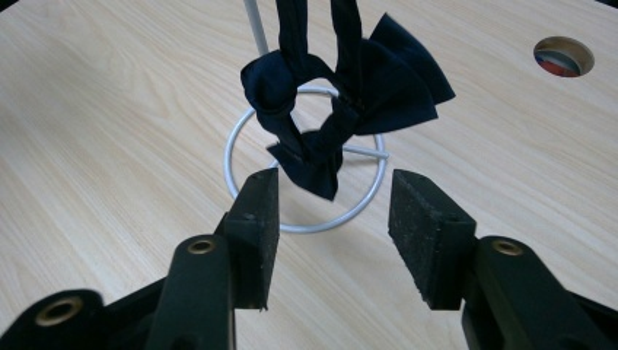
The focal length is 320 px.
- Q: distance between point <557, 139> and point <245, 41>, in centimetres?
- around 30.2 cm
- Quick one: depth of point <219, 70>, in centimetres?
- around 32.0 cm
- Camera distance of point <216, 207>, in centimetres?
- around 26.0 cm
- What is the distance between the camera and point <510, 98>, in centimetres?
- around 27.7 cm
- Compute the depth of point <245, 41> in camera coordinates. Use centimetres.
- around 33.3 cm
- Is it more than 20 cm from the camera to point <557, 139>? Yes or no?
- yes
